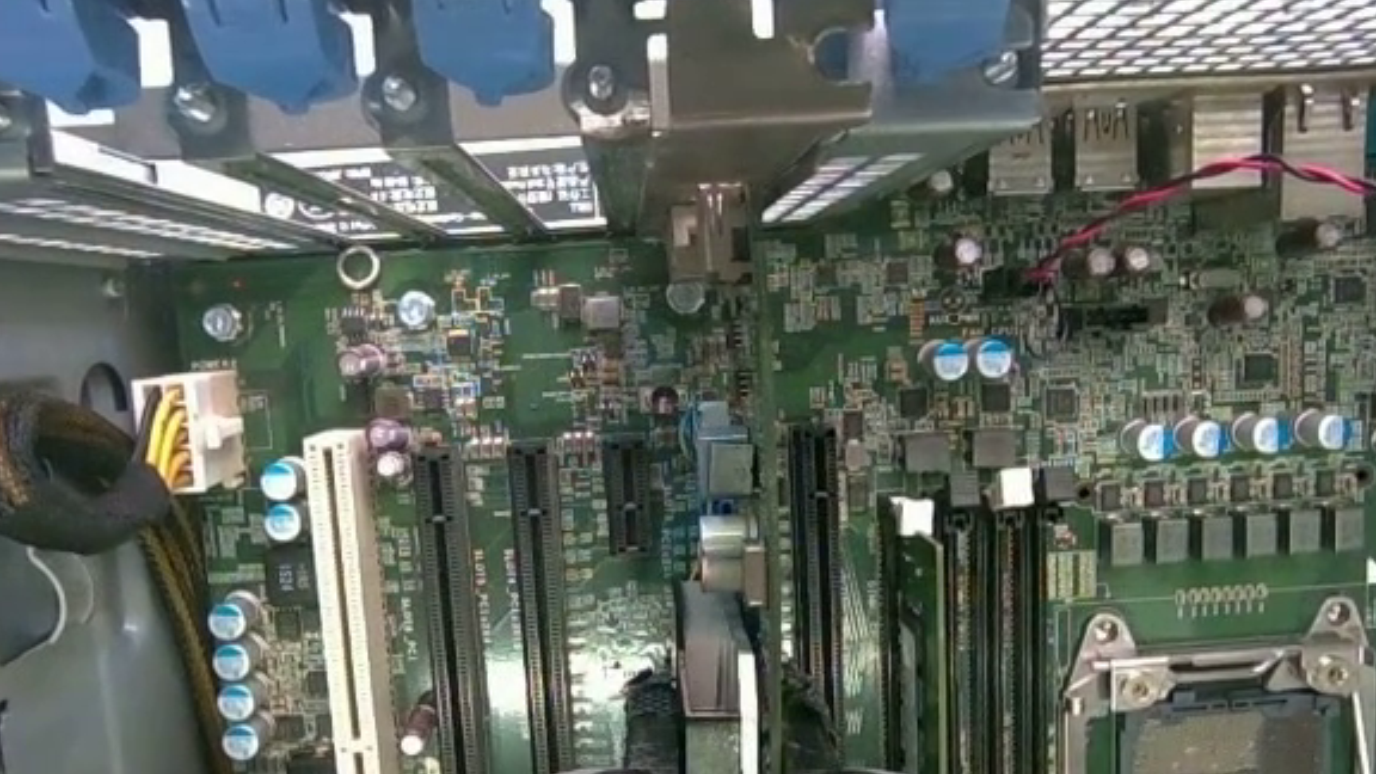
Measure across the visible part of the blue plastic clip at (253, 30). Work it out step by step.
Physical span ~ 1.2 cm
Edges: (196, 47), (334, 8)
Apparent span = sqrt((334 - 196)**2 + (47 - 8)**2) = 143 px
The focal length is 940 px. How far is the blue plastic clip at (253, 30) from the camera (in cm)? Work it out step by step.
Depth = focal length * physical span / apparent span = 940 * 1.2 / 143 = 7.9 cm
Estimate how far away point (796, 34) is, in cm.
9.5
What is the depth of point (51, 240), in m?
0.144
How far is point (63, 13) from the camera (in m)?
0.079
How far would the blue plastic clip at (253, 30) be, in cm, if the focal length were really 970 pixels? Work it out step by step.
Depth = focal length * physical span / apparent span = 970 * 1.2 / 143 = 8.1 cm
